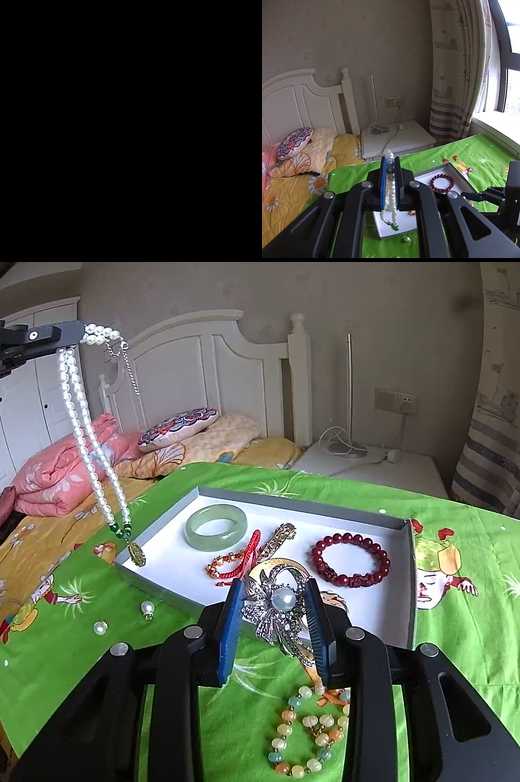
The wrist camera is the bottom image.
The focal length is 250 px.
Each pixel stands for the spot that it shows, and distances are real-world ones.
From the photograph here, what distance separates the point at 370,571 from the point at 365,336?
3.031 ft

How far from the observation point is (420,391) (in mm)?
700

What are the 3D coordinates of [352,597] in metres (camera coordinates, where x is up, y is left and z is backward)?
(-0.070, -0.085, -0.208)

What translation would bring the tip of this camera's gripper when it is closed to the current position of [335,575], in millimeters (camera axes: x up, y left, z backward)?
(-11, -62, -91)

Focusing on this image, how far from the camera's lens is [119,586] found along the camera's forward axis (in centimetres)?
24.9

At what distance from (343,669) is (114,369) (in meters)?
1.991

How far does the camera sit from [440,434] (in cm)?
74.5

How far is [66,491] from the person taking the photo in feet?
2.503

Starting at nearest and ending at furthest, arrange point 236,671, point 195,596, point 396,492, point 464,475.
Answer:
point 236,671, point 195,596, point 396,492, point 464,475

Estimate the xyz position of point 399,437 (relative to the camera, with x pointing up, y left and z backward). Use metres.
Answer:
(0.348, -0.562, -0.843)

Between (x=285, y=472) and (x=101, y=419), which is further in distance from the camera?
(x=101, y=419)

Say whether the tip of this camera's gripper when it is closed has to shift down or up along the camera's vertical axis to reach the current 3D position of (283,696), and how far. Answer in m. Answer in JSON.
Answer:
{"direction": "down", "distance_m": 0.088}

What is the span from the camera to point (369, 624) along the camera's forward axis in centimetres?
18.3

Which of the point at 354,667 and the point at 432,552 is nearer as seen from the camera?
the point at 354,667

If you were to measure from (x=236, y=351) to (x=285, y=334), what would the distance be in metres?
0.230

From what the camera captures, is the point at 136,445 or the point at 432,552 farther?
the point at 136,445

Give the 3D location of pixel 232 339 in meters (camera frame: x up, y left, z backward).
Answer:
(0.809, 0.132, -0.868)

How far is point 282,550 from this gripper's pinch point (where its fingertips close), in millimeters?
143

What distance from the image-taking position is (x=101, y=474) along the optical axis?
3.129ft

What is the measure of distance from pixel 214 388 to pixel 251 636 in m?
1.161

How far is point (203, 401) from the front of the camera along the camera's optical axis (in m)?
1.123

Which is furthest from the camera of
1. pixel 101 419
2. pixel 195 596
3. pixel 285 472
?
pixel 101 419

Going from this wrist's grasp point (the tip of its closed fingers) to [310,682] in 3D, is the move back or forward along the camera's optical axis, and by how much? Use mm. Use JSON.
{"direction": "forward", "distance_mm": 25}

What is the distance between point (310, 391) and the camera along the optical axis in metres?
0.884

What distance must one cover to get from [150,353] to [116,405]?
555 mm

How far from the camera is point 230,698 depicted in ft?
0.487

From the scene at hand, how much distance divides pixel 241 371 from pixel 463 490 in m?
0.987
